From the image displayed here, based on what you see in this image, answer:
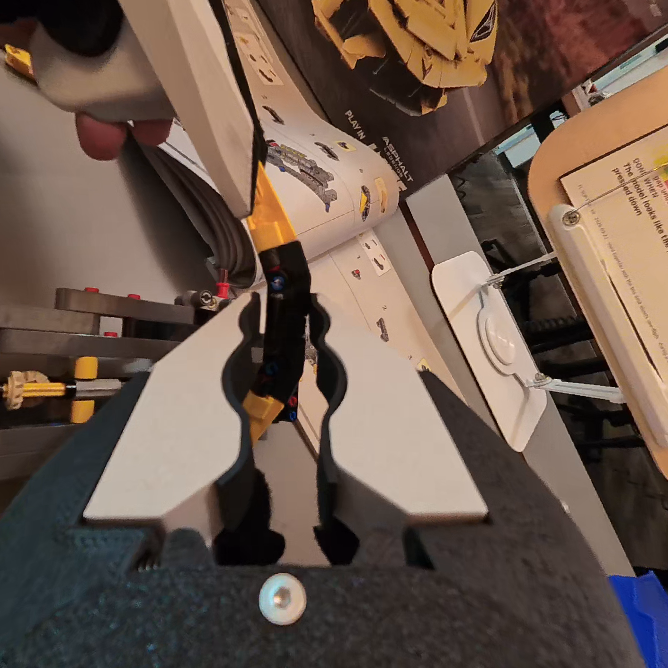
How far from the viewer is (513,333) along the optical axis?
537 millimetres

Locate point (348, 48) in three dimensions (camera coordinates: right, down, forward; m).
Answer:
(0.009, -0.257, 0.349)

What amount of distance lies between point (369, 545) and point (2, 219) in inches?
8.09

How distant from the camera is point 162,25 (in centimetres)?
9.0

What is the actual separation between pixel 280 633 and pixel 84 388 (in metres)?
0.12

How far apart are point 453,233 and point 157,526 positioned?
0.52m

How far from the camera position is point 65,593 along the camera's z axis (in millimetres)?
49

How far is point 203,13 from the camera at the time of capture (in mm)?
98

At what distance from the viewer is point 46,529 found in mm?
56

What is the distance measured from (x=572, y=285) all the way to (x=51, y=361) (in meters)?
0.39

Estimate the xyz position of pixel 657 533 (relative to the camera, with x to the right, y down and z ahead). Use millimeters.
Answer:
(2366, 1488, 3150)

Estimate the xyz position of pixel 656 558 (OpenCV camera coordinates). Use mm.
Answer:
(2217, 1577, 2957)

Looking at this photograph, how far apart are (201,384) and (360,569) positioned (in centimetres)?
5.3

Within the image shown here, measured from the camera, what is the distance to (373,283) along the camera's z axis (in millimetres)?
344

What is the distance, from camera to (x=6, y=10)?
0.317ft

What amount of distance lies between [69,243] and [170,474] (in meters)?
0.17

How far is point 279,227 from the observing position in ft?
0.42

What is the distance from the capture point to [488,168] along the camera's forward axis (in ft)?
10.59
